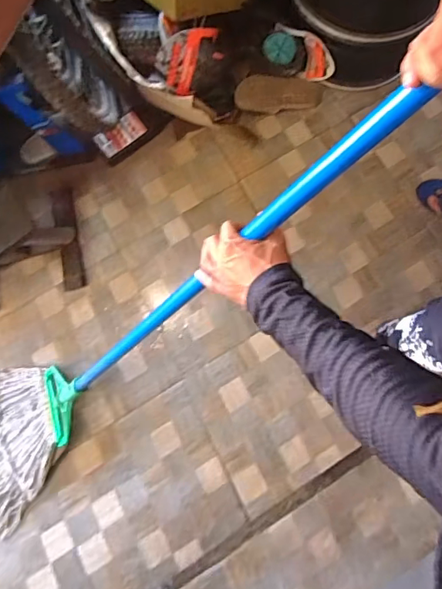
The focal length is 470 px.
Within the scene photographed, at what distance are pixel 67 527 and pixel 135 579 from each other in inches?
7.83

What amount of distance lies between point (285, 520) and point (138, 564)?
1.186ft

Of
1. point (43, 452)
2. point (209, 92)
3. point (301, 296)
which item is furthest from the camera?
point (43, 452)

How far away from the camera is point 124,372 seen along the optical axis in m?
1.38

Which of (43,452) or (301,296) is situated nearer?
(301,296)

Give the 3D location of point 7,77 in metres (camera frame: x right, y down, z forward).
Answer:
(-0.468, -0.491, 0.989)

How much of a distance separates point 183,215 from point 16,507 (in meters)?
0.80

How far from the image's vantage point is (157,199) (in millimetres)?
1383

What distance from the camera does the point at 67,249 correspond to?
1.40 metres

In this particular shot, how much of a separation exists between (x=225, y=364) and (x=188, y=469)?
10.03 inches

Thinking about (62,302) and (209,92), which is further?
(62,302)

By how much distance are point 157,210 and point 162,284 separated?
0.21 m

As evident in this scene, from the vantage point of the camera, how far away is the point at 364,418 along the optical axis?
0.42 meters

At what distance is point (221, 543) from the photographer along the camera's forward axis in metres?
1.34

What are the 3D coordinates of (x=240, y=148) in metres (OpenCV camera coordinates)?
(0.062, -0.453, 1.340)

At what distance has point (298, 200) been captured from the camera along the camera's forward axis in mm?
490

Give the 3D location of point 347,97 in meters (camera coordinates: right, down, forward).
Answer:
(0.395, -0.616, 1.305)

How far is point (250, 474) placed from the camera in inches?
53.20

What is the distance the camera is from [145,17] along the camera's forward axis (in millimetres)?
1183

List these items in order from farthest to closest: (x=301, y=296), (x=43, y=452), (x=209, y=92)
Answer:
(x=43, y=452)
(x=209, y=92)
(x=301, y=296)

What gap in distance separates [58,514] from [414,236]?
1.14 m

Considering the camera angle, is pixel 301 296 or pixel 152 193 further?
pixel 152 193

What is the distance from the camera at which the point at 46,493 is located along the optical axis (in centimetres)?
137.8
